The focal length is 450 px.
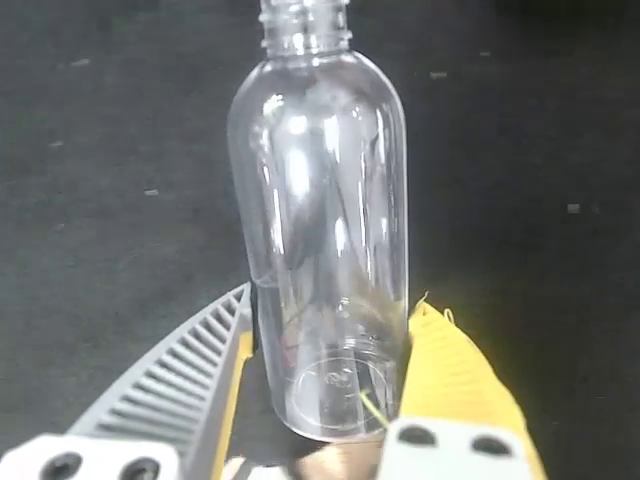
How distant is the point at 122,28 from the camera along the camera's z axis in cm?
12.8

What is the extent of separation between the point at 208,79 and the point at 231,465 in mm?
142

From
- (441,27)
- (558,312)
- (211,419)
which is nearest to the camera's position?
(211,419)

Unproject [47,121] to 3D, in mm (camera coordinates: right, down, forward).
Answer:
(-77, -34, 136)

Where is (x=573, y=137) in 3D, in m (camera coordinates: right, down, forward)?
(0.080, -0.029, 0.138)

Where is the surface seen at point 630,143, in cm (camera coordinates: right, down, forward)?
(9.9, -2.8, 14.0)

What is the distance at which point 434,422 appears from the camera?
0.270 feet

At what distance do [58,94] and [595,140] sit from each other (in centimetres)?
16.0

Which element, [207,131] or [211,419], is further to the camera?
[207,131]

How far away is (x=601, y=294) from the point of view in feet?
0.511

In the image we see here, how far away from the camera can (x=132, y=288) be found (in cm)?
15.4

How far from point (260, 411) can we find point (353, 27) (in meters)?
0.135

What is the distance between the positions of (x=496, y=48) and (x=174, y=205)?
0.349 ft

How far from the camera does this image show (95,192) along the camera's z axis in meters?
0.143

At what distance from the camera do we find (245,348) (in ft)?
0.373

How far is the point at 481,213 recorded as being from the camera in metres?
0.145

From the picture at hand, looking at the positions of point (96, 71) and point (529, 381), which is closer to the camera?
point (96, 71)

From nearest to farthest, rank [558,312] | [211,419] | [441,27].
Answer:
[211,419] → [441,27] → [558,312]

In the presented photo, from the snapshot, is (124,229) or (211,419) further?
(124,229)

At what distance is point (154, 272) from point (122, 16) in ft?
0.254

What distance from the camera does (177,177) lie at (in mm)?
142

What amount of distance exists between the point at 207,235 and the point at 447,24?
0.312 feet

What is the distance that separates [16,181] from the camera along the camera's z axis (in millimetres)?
142
